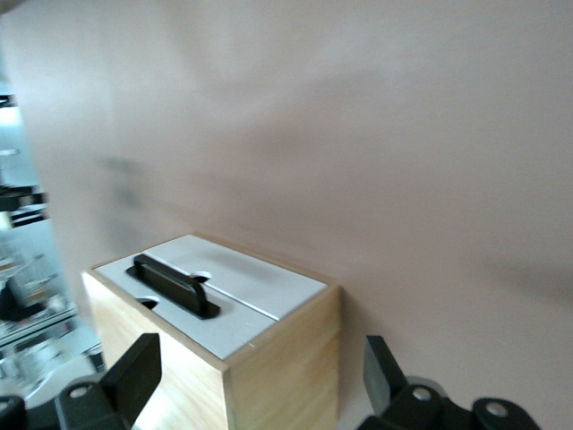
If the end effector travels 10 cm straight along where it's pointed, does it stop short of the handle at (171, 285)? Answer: Yes.
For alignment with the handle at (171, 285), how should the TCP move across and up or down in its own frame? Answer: Move the gripper 13.8 cm to the left and 6.1 cm down.
